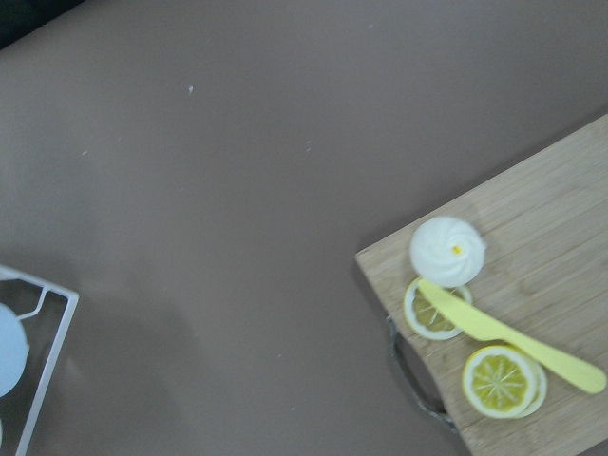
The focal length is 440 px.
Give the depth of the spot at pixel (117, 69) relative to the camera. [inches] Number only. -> 16.7
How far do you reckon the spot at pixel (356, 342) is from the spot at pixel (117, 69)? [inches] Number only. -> 13.5
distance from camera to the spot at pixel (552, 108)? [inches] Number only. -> 15.8
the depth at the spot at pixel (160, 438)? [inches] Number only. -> 15.9
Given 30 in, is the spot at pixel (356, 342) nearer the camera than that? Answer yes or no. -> yes
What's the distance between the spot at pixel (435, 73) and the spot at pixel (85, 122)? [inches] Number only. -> 13.1
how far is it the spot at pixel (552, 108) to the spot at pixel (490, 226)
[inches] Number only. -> 5.0
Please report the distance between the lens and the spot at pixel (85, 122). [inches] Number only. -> 16.6
